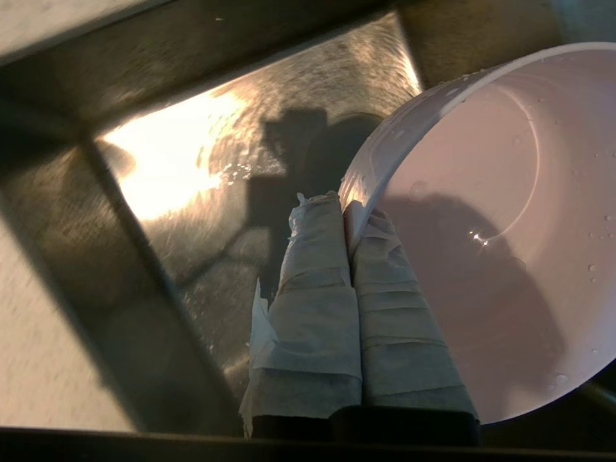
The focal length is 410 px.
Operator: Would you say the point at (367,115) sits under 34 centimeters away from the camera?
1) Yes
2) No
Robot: 2
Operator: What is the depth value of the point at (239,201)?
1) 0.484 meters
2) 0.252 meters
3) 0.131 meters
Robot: 1
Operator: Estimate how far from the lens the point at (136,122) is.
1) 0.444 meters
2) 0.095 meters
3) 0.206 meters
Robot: 1
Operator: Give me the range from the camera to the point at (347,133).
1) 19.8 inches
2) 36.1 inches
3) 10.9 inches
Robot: 1
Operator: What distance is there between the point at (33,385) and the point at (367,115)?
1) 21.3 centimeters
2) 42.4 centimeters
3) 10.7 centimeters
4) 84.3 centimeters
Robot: 2
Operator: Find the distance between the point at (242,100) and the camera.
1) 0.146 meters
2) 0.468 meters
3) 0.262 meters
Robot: 2
